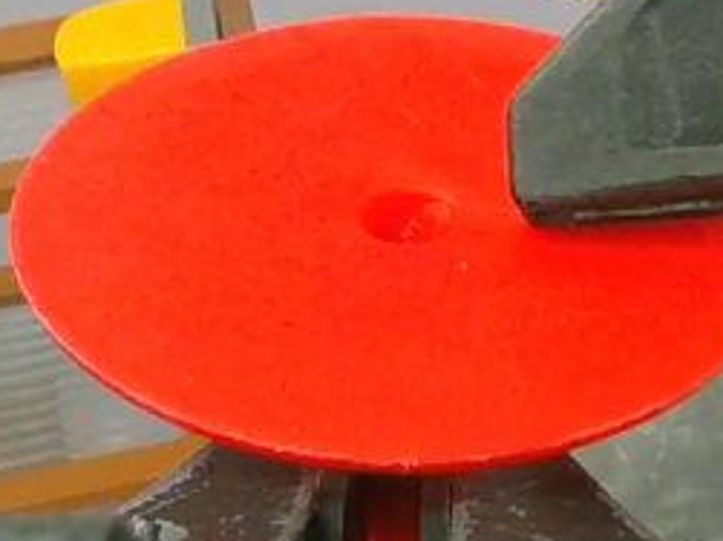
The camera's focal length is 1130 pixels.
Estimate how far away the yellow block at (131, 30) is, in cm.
37.7
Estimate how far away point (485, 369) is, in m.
0.09
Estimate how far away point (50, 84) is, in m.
0.38
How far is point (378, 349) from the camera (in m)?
0.09
